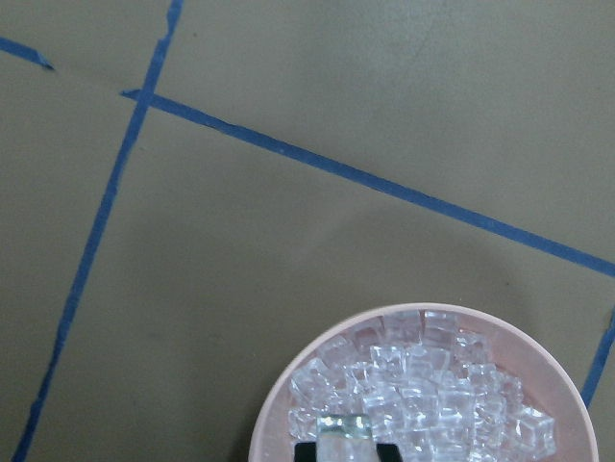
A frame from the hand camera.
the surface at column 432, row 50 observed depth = 0.342 m
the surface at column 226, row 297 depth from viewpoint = 0.350 m
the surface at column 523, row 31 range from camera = 0.341 m
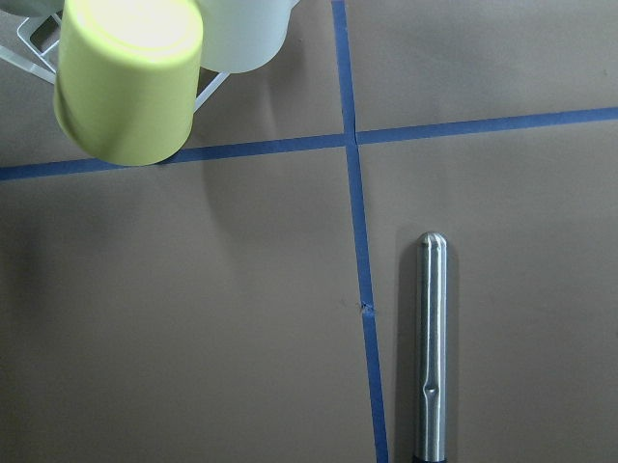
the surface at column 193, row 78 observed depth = 0.220 m
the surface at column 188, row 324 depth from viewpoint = 0.351 m
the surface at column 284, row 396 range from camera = 0.356 m
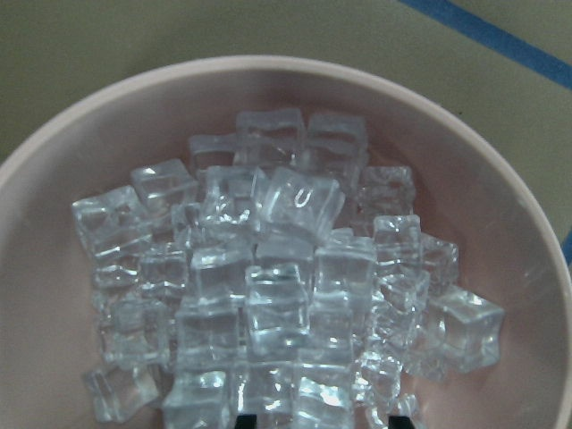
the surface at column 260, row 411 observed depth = 0.171 m
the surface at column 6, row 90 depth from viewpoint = 0.203 m
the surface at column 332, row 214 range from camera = 0.155 m
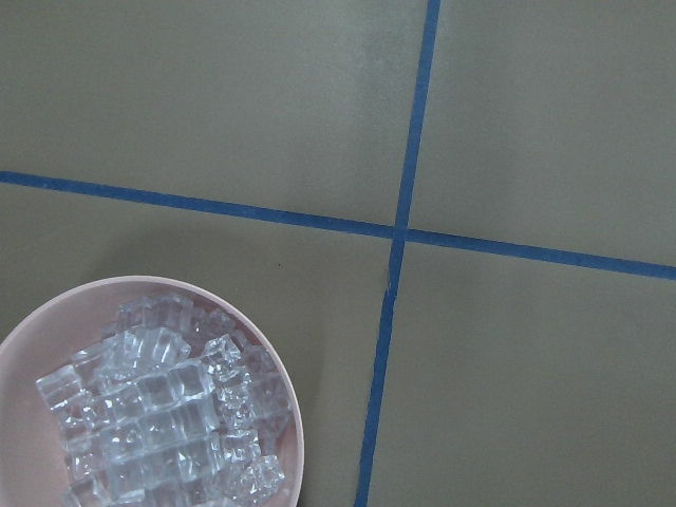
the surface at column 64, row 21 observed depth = 0.410 m
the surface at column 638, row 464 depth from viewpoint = 0.362 m
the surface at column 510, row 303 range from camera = 0.376 m
